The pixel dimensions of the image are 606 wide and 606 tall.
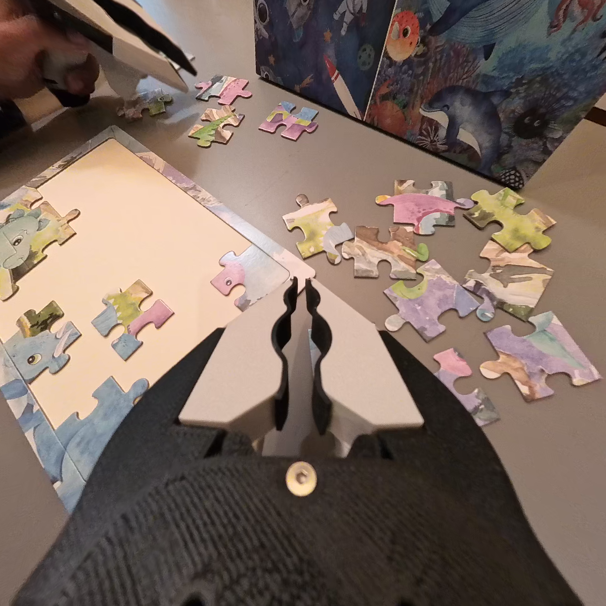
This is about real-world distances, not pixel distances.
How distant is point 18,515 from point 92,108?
0.398 meters

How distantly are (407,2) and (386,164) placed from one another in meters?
0.103

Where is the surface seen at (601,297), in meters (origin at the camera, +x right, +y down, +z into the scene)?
(0.199, -0.004, 0.169)

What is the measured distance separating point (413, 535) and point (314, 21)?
0.344 metres

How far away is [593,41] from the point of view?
0.145m

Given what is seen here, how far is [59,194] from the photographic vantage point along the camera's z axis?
0.832ft

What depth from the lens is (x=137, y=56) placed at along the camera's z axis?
23.8 cm

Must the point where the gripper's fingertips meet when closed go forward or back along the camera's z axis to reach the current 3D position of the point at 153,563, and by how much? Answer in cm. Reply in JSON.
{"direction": "back", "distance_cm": 11.3}

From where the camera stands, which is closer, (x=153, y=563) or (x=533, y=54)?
(x=153, y=563)

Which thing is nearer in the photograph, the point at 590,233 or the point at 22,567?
the point at 22,567

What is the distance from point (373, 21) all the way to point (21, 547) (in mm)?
429

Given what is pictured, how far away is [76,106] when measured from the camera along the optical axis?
302mm

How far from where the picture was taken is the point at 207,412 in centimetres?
6.6

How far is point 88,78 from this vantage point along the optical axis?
271 millimetres

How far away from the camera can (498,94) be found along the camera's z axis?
7.13 inches

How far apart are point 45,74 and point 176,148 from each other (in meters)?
0.148

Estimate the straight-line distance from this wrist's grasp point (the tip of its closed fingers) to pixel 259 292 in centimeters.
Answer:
5.3

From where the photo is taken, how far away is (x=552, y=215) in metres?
0.196

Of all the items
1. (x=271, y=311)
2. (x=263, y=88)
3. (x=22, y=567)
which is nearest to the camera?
(x=271, y=311)

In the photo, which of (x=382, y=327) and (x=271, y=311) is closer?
(x=271, y=311)

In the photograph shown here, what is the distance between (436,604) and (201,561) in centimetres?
3.5

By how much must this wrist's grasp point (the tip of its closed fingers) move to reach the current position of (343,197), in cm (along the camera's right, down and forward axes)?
(3.5, -7.7, 6.9)

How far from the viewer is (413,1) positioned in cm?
18.2

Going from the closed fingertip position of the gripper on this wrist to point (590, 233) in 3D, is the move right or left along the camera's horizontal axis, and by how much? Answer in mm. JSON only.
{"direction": "right", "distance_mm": 211}

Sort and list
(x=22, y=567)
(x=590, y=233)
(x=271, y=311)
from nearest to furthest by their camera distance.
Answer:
(x=271, y=311), (x=22, y=567), (x=590, y=233)

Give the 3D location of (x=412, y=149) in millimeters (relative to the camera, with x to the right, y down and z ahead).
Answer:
(100, -141, 234)

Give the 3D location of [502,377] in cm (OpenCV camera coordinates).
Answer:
(12.4, 4.6, 15.8)
